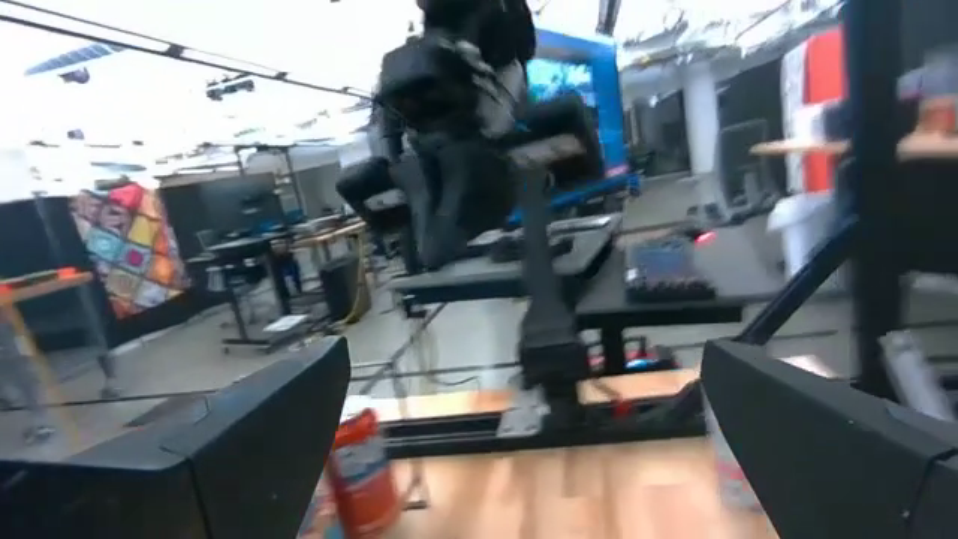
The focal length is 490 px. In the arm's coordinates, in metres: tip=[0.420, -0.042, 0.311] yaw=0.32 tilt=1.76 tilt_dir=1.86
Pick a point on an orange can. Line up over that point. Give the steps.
Orange can: at (361, 470)
Where the gripper would land: below the picture
Offset right in the picture ~ -0.156 m
Offset up in the picture ~ 0.302 m
Picture right, in the arm's axes = (cos(yaw), sin(yaw)) = (cos(0.32), sin(0.32)) = (0.949, 0.315)
Picture up, in the arm's axes = (-sin(yaw), cos(yaw)) = (-0.315, 0.949)
Move = offset right * picture right + offset up * picture up = -0.156 * (0.949, 0.315) + 0.302 * (-0.315, 0.949) = (-0.243, 0.237) m
Target = tip + move = (0.420, -0.042) + (-0.243, 0.237) = (0.177, 0.195) m
Length of the move = sqrt((-0.243)**2 + 0.237**2) = 0.339 m
Lined up to begin with (within 0.02 m)? 0.339 >= 0.02, so no
